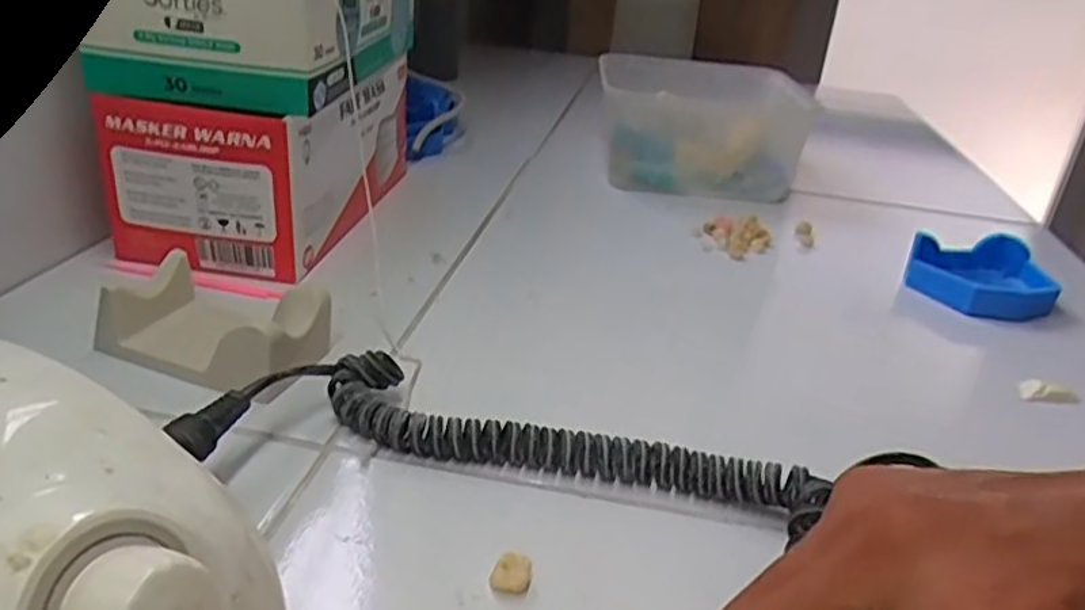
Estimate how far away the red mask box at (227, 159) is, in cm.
46.8
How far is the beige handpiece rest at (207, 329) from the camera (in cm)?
33.4
